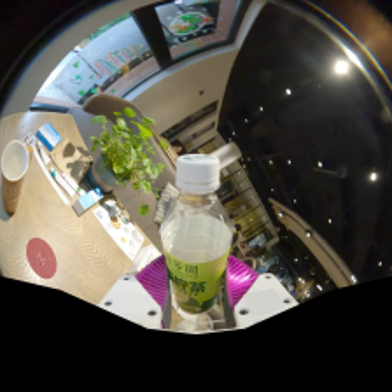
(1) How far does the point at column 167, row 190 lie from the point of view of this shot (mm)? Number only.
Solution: 1408
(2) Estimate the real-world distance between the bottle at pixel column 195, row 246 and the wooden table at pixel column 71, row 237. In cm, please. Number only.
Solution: 37
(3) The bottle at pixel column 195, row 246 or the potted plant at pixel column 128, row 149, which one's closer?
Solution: bottle
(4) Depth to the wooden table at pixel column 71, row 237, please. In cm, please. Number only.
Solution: 27
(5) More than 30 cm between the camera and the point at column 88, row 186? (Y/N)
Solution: Y.
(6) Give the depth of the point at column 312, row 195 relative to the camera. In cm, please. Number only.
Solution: 294
